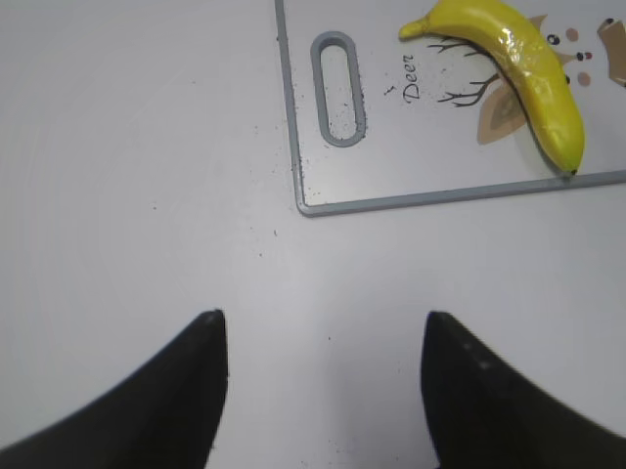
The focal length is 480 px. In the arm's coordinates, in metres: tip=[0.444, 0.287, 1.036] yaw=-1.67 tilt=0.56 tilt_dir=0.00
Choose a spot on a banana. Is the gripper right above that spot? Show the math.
Banana: pixel (487, 23)
Where the gripper would land: (339, 327)
Offset right in the picture ≈ 0.121 m
Offset up in the picture ≈ 0.243 m
Picture right, in the arm's axes = (cos(yaw), sin(yaw)) = (cos(-1.67), sin(-1.67)) = (-0.099, -0.995)
Picture up, in the arm's axes = (-sin(yaw), cos(yaw)) = (0.995, -0.099)
Move = offset right × picture right + offset up × picture up = 0.121 × (-0.099, -0.995) + 0.243 × (0.995, -0.099) = (0.230, -0.144) m
Target = tip + move = (0.444, 0.287) + (0.230, -0.144) = (0.674, 0.143) m
Distance to move = √(0.230² + (-0.144)²) = 0.271 m
Lined up (within 0.02 m)? 0.271 ≥ 0.02, so no
